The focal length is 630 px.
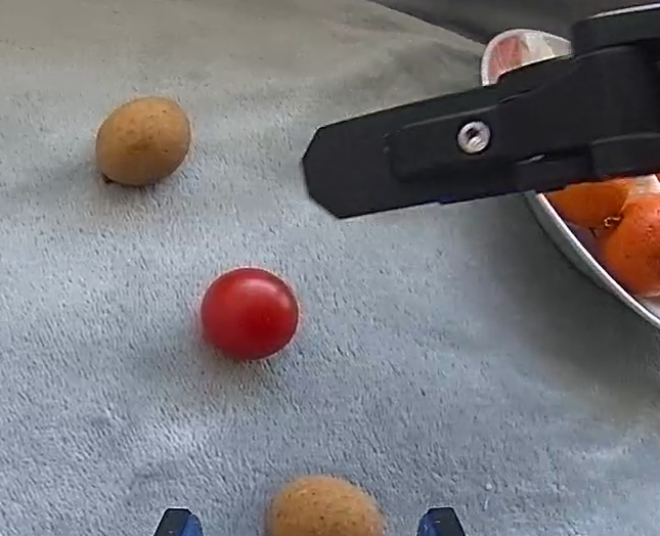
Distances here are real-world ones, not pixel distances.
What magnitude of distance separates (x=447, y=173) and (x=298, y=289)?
0.096 m

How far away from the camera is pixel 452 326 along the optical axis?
20.8 cm

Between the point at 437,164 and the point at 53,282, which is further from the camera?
the point at 53,282

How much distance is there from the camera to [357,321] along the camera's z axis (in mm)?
193

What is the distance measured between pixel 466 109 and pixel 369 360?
104 mm

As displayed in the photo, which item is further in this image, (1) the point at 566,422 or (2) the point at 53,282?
(1) the point at 566,422

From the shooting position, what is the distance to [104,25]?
0.220 metres

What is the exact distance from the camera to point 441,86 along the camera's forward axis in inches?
11.08

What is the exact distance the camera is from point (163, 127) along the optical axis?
0.175 m

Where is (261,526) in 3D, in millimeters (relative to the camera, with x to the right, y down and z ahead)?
(-17, 64, 146)

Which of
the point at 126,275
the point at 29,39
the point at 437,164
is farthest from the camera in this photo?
the point at 29,39

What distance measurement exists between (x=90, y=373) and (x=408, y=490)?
9.3cm

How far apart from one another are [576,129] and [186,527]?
3.56 inches

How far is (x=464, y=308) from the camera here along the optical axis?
21.4cm

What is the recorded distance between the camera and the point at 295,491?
5.69 inches

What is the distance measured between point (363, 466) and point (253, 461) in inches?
1.26

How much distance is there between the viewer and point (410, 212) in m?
0.230

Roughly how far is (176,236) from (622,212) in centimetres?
16.8

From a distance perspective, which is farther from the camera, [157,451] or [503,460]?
[503,460]

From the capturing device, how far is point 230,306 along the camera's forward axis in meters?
0.159

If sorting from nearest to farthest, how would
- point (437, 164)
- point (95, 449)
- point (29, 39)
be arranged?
point (437, 164), point (95, 449), point (29, 39)

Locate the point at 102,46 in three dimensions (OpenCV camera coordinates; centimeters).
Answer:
(-8.3, -8.5, 21.3)

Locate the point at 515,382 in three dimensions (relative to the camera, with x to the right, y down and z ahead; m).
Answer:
(0.064, 0.038, 0.206)
